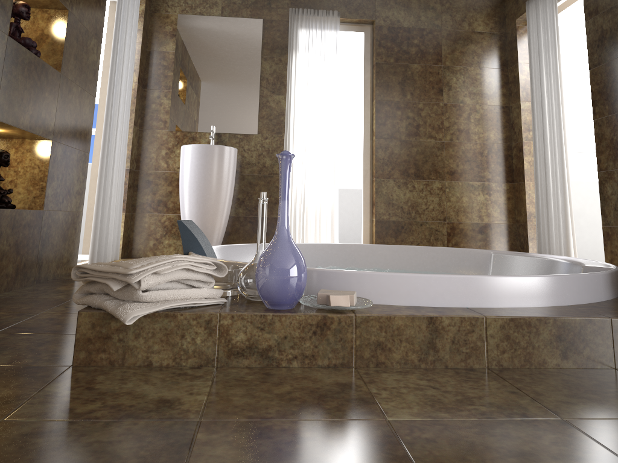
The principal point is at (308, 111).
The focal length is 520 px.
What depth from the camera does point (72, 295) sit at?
226 cm

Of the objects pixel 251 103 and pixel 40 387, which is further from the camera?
pixel 251 103

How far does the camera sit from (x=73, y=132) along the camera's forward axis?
2.98 m

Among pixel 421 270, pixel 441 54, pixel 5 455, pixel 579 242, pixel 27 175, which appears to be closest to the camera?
pixel 5 455

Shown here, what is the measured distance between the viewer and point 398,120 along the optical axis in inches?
186

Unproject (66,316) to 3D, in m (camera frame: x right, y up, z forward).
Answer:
(-0.84, -0.71, 1.80)

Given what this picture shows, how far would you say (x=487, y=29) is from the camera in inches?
196

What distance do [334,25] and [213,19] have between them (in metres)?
1.11

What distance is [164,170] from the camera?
14.6ft

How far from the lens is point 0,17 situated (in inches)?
83.6

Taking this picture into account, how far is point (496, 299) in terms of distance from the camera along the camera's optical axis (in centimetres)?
146

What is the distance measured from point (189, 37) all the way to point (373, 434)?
418cm

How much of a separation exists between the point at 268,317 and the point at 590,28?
3360 millimetres

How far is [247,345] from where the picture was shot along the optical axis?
4.13 ft

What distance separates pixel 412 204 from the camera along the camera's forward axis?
4582 millimetres

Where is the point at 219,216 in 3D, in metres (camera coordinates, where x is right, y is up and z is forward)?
(-0.70, -0.82, 4.08)

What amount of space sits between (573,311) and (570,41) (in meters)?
3.75

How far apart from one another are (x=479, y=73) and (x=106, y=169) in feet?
11.0

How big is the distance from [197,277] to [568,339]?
96 centimetres

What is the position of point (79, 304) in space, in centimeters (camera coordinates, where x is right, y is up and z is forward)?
(-58, -48, 131)

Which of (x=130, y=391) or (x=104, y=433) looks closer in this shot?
(x=104, y=433)

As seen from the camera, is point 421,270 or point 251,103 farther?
point 251,103

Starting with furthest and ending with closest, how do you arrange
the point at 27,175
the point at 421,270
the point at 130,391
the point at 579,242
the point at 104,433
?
the point at 579,242 > the point at 421,270 > the point at 27,175 > the point at 130,391 > the point at 104,433
